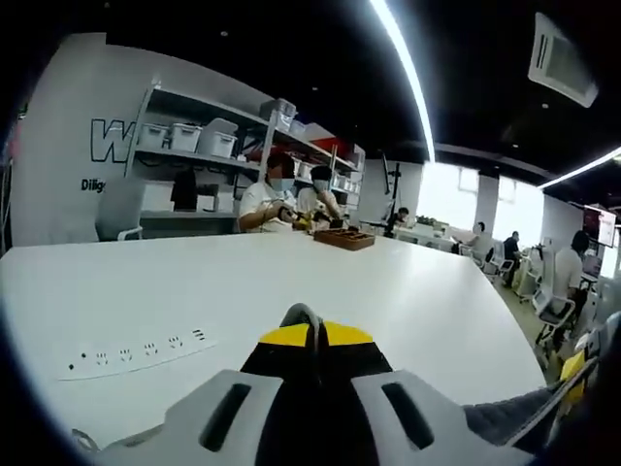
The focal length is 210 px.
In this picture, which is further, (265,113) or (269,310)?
(265,113)

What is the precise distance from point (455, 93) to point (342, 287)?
345.1cm

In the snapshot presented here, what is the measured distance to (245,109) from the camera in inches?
97.13

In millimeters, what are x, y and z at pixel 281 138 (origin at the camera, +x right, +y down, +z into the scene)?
(-462, -1352, 2700)

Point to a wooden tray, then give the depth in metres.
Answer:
(344, 238), 1.064 metres

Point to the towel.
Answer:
[504, 418]

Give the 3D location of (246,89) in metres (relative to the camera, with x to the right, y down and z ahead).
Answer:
(-0.993, -2.114, 2.384)

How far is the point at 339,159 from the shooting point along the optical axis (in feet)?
12.39

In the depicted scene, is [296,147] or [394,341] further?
[296,147]

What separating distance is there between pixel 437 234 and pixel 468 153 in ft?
9.30

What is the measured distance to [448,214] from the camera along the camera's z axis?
465.5 cm

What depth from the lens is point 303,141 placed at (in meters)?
2.83

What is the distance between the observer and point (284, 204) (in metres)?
1.22

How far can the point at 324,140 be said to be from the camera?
409.8 centimetres

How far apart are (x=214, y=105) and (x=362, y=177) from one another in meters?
4.06

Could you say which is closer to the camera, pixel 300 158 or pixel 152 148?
pixel 152 148

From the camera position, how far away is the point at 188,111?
5.394 feet

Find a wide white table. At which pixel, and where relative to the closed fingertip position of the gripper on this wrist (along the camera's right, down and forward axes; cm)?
[292,282], offset (-5.3, 7.8, 39.5)

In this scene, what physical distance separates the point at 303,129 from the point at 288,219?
2208mm

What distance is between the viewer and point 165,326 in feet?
0.77
